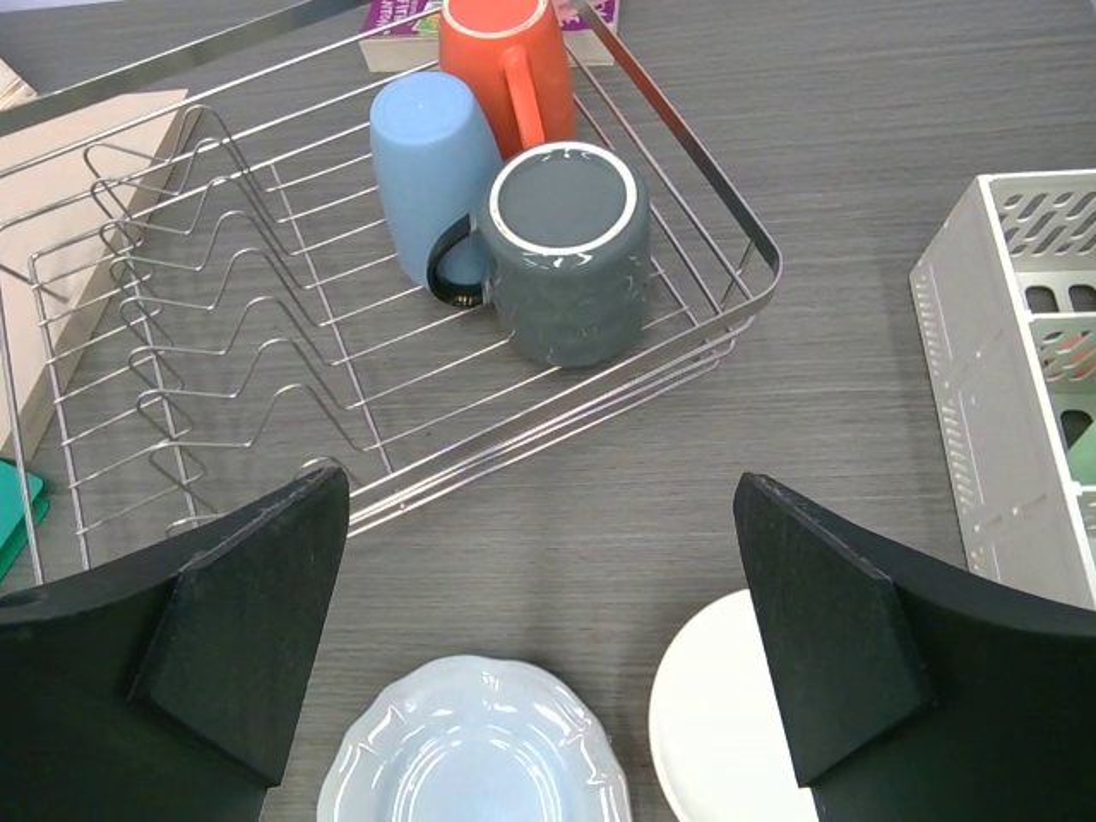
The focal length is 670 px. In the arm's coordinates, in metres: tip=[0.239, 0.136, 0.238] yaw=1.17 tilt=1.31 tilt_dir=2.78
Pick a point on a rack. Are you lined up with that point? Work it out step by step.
Rack: pixel (264, 312)
Going straight down, the gripper lands at: (610, 622)
Gap right in the image: about -0.227 m
Gap up in the image: about 0.203 m
Image right, in the arm's axes = (cos(yaw), sin(yaw)) = (cos(1.17), sin(1.17)) = (0.390, 0.921)
Image up, in the arm's axes = (-sin(yaw), cos(yaw)) = (-0.921, 0.390)
Move = gap right * image right + gap up * image up = -0.227 * (0.390, 0.921) + 0.203 * (-0.921, 0.390) = (-0.275, -0.130) m
Target = tip + move = (0.239, 0.136) + (-0.275, -0.130) = (-0.036, 0.006) m
Length of the move = sqrt((-0.275)^2 + (-0.130)^2) = 0.304 m
Lined up (within 0.02 m)? 0.304 >= 0.02, so no
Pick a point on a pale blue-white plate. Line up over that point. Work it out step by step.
Pale blue-white plate: pixel (470, 740)
Going straight down, the gripper lands at: (610, 622)
Gap right in the image: about -0.069 m
Gap up in the image: about -0.056 m
Image right, in the arm's axes = (cos(yaw), sin(yaw)) = (cos(1.17), sin(1.17)) = (0.390, 0.921)
Image up, in the arm's axes = (-sin(yaw), cos(yaw)) = (-0.921, 0.390)
Move = gap right * image right + gap up * image up = -0.069 * (0.390, 0.921) + (-0.056) * (-0.921, 0.390) = (0.025, -0.085) m
Target = tip + move = (0.239, 0.136) + (0.025, -0.085) = (0.264, 0.051) m
Length of the move = sqrt(0.025^2 + (-0.085)^2) = 0.089 m
Already lined up (within 0.02 m)? 0.089 >= 0.02, so no
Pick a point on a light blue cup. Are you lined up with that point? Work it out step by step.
Light blue cup: pixel (435, 153)
Going straight down, the gripper lands at: (610, 622)
Gap right in the image: about -0.068 m
Gap up in the image: about 0.201 m
Image right, in the arm's axes = (cos(yaw), sin(yaw)) = (cos(1.17), sin(1.17)) = (0.390, 0.921)
Image up, in the arm's axes = (-sin(yaw), cos(yaw)) = (-0.921, 0.390)
Move = gap right * image right + gap up * image up = -0.068 * (0.390, 0.921) + 0.201 * (-0.921, 0.390) = (-0.212, 0.016) m
Target = tip + move = (0.239, 0.136) + (-0.212, 0.016) = (0.027, 0.152) m
Length of the move = sqrt((-0.212)^2 + 0.016^2) = 0.213 m
Lined up (within 0.02 m)? 0.213 >= 0.02, so no
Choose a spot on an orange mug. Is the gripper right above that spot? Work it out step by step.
Orange mug: pixel (504, 47)
Going straight down, the gripper lands at: (610, 622)
Gap right in the image: about -0.037 m
Gap up in the image: about 0.272 m
Image right, in the arm's axes = (cos(yaw), sin(yaw)) = (cos(1.17), sin(1.17)) = (0.390, 0.921)
Image up, in the arm's axes = (-sin(yaw), cos(yaw)) = (-0.921, 0.390)
Move = gap right * image right + gap up * image up = -0.037 * (0.390, 0.921) + 0.272 * (-0.921, 0.390) = (-0.265, 0.072) m
Target = tip + move = (0.239, 0.136) + (-0.265, 0.072) = (-0.026, 0.208) m
Length of the move = sqrt((-0.265)^2 + 0.072^2) = 0.275 m
Lined up (within 0.02 m)? 0.275 >= 0.02, so no
